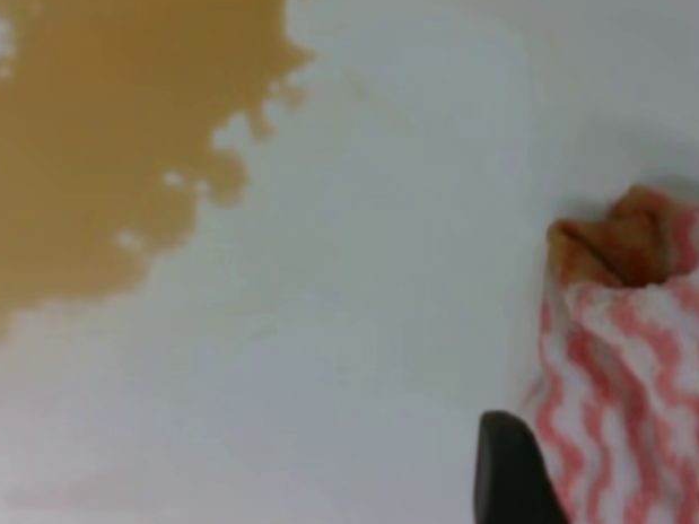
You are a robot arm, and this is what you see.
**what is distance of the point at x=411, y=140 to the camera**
25.0 centimetres

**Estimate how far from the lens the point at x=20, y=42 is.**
25.7 centimetres

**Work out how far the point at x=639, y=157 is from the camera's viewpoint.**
24.7 centimetres

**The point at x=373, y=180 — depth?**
25.0 centimetres

